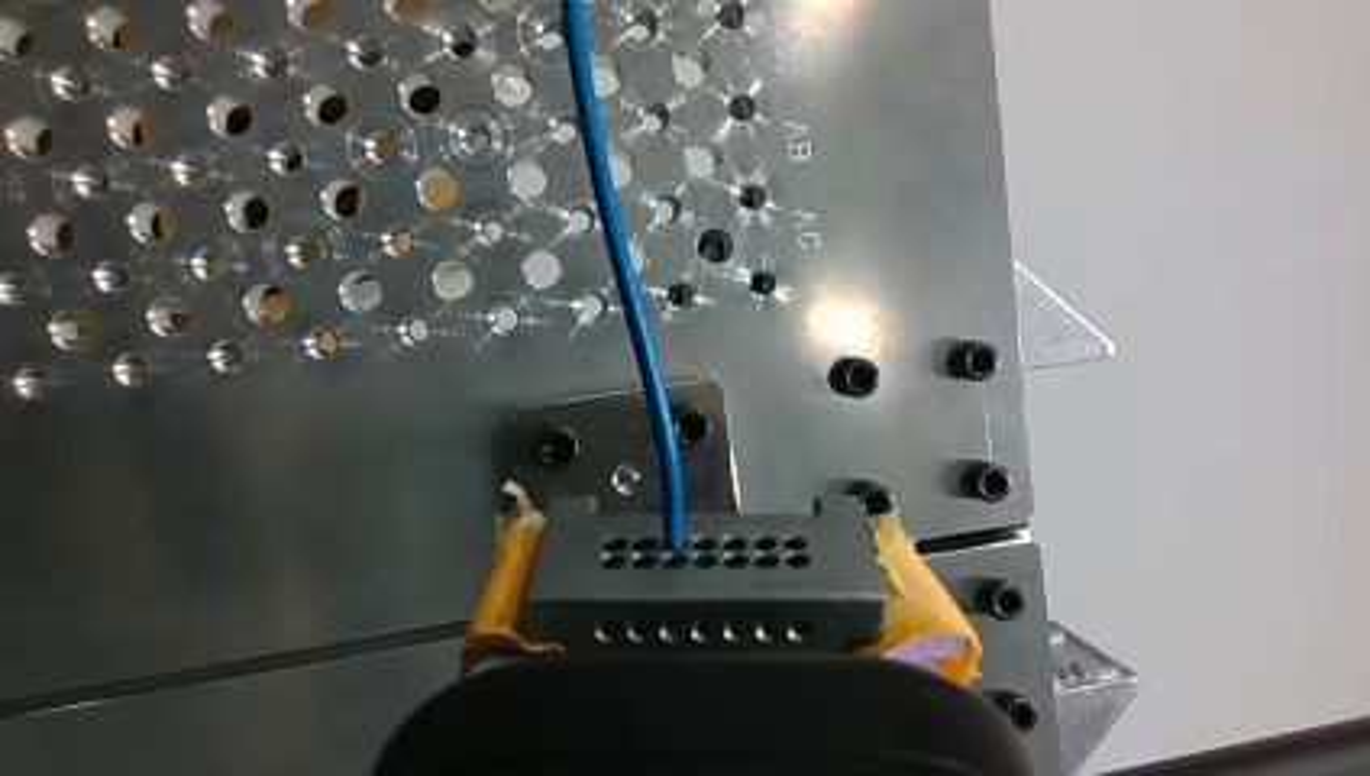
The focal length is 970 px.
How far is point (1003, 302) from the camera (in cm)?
23.6
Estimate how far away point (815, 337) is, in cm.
23.1
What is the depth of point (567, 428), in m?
0.22
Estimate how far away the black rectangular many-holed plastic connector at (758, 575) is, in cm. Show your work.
Actual span ≈ 4.0 cm
Endpoints: (534, 575), (880, 575)
Apparent span = 880 − 534 = 346 px
Distance = focal length × actual span / apparent span = 970 × 4.0 / 346 = 11.2 cm
